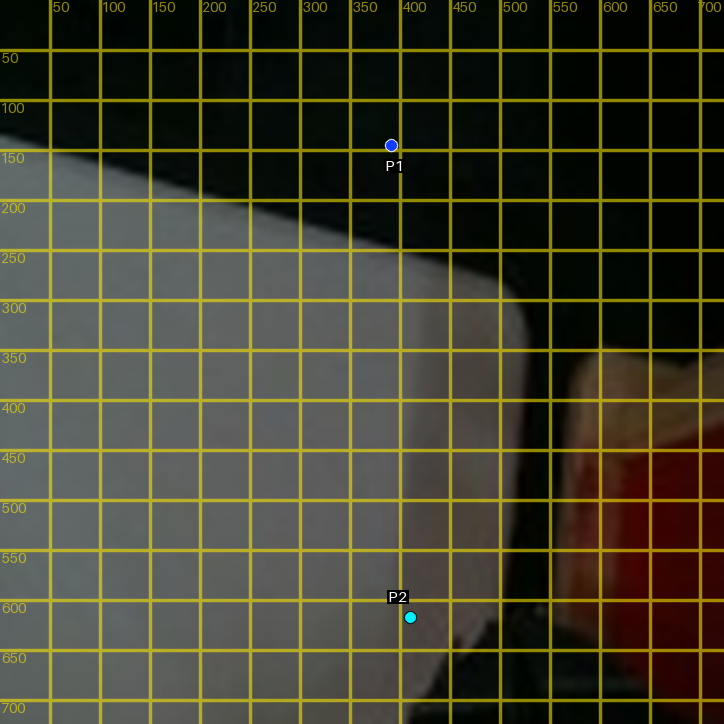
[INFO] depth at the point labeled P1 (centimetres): 21.2
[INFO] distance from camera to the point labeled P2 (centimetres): 19.5
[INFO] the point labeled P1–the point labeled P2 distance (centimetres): 7.2
